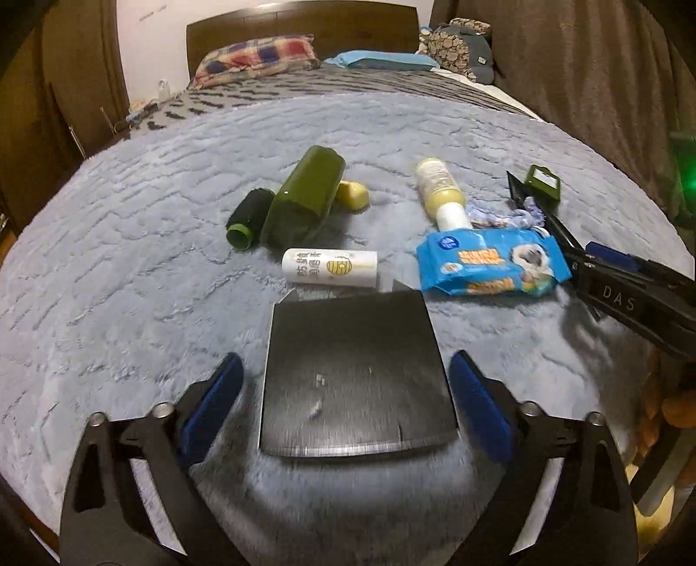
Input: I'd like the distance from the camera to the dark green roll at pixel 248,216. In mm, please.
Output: 167 mm.
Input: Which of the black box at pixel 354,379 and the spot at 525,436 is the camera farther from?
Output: The black box at pixel 354,379.
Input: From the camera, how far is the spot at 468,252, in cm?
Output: 14.6 cm.
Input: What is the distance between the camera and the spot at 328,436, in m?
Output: 0.081 m.
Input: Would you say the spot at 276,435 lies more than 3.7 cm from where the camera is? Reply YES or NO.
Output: YES.
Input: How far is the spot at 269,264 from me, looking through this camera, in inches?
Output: 6.5 in.
